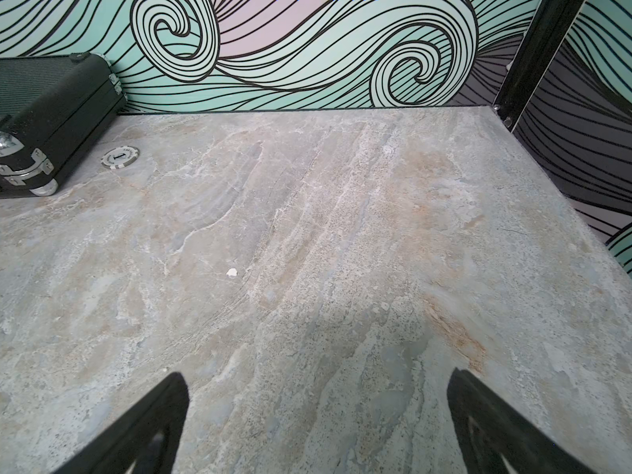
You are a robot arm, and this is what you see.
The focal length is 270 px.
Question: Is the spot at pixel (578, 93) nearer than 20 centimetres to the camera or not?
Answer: no

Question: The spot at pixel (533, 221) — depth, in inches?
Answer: 10.4 inches

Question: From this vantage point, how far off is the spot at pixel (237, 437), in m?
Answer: 0.152 metres

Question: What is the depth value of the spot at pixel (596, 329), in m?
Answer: 0.198 metres

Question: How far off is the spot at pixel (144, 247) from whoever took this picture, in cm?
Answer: 23.3 centimetres

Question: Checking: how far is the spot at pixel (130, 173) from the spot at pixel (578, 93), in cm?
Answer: 53.0 centimetres

